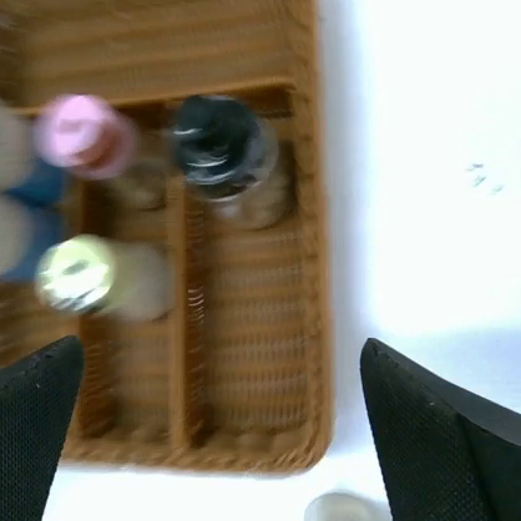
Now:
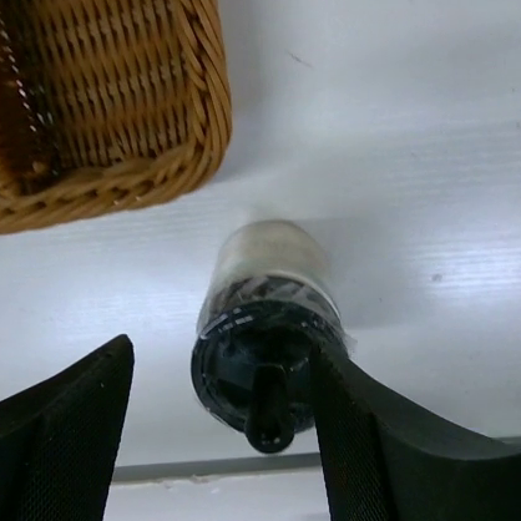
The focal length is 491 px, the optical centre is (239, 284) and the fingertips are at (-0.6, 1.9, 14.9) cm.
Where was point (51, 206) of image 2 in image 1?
[204, 465]
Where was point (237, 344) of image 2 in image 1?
out of view
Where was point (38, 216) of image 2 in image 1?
[194, 469]
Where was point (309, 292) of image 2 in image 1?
out of view
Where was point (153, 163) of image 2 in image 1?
[273, 446]
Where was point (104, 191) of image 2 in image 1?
[240, 464]
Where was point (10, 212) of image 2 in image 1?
[175, 464]
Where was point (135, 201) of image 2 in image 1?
[261, 474]
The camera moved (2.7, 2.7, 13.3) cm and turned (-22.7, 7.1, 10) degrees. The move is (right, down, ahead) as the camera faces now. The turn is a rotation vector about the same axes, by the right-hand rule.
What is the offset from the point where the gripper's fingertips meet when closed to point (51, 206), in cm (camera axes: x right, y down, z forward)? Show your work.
Same point in image 1: (204, 465)
Lens distortion: small
Without the rotation = (204, 465) rotated by (22.7, -7.1, -10) degrees = (160, 273)
Parallax in x = 160 − 51 = 109 px
Pixels from centre = 160 − 239 = -79 px
Depth = (focal length × move right − pixels from centre × move ahead) / parallax = (491 × 2.7 − (-79) × 13.3) / 109 = (1325.7 − (-1050.7)) / 109 = 2376.4 / 109 = 21.8 cm
Right of the camera = (x − centre x) × depth / focal length = (51 − 239) × 21.8 / 491 = -8.3 cm
Down from the camera = (y − centre y) × depth / focal length = (206 − 284) × 21.8 / 491 = -3.5 cm
From the fingertips = (right, down, depth) − fingertips = (-8.3, -3.5, 21.8) − (-0.6, 1.9, 14.9) = (-7.7, -5.4, 6.9) cm
Between the fingers? no
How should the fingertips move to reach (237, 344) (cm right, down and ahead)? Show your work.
Same point in image 1: out of view, so can't triangulate
Depth ≈ 18.1 cm
Right of the camera = (x − centre x) × depth / focal length = (237 − 239) × 18.1 / 491 = -0.1 cm
Down from the camera = (y − centre y) × depth / focal length = (344 − 284) × 18.1 / 491 = 2.2 cm
From the fingertips = (right, down, depth) − fingertips = (-0.1, 2.2, 18.1) − (-0.6, 1.9, 14.9) = (0.5, 0.3, 3.2) cm
Between the fingers? no
